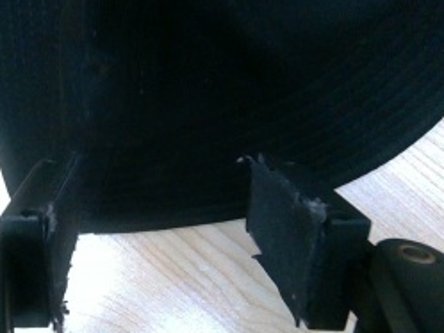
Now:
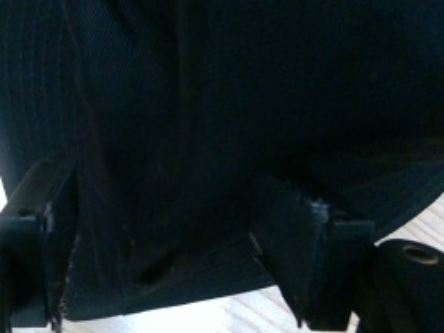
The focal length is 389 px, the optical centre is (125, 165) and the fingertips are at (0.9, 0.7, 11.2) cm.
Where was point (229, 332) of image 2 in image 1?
[214, 269]
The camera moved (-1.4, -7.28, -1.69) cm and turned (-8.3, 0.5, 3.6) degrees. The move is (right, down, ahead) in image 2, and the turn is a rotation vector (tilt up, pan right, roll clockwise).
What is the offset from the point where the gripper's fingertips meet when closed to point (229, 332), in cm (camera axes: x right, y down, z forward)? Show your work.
Match in image 1: (214, 269)
Lens distortion: small
Corrected for the turn = (214, 269) rotated by (8.3, -0.5, -3.6) degrees = (213, 205)
Shift in y = 205 - 332 = -127 px
Pixels from centre = 205 - 165 = 40 px
Depth = (focal length * move down - pixels from centre * move ahead) / shift = (389 * (-7.28) - 40 * (-1.69)) / (-127) = (-2831.92 - (-67.6)) / (-127) = -2764.32 / (-127) = 21.8 cm
Right of the camera = (x - centre x) * depth / focal length = (229 - 125) * 21.8 / 389 = 5.8 cm
Down from the camera = (y - centre y) * depth / focal length = (332 - 165) * 21.8 / 389 = 9.4 cm
Offset = (right, down, depth) - fingertips = (5.8, 9.4, 21.8) - (0.9, 0.7, 11.2) = (4.9, 8.7, 10.6) cm
Between the fingers? no
